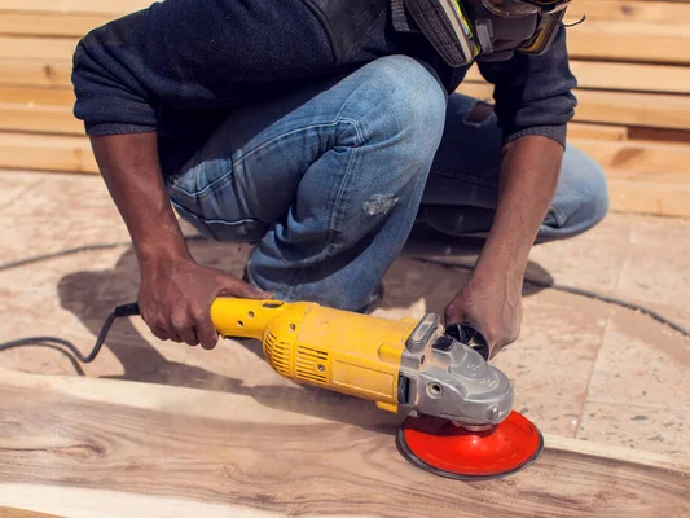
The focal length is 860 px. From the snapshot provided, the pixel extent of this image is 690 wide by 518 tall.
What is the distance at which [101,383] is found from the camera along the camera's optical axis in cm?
195

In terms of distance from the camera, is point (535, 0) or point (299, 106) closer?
point (535, 0)

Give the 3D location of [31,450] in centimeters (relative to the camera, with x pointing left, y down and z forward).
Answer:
(64, 39, 177)

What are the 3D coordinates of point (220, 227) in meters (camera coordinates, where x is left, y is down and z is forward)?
(0.33, -0.08, 2.25)

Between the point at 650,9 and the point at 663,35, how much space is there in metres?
0.11

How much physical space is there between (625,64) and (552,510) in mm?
2058

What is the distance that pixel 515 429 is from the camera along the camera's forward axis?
172 cm

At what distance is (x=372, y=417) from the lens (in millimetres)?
1839

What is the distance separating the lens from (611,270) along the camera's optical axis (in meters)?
2.84

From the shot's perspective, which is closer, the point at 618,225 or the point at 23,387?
the point at 23,387

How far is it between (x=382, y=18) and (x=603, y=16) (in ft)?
5.01

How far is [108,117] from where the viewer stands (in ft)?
5.86

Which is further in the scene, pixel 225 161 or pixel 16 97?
pixel 16 97

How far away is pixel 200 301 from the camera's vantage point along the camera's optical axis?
1.82 metres

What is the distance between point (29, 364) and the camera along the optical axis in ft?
7.79

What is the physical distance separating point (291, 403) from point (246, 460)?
0.20 meters

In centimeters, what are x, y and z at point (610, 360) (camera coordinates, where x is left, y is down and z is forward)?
(-73, 28, 234)

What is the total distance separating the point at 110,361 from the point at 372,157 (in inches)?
38.6

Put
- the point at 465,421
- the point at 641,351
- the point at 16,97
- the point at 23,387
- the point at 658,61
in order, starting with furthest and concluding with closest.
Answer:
the point at 16,97
the point at 658,61
the point at 641,351
the point at 23,387
the point at 465,421

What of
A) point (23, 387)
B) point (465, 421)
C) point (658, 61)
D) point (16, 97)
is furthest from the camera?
point (16, 97)

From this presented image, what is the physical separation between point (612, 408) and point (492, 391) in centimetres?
71

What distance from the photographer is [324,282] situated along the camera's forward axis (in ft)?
7.29

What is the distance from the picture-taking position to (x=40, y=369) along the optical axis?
235cm
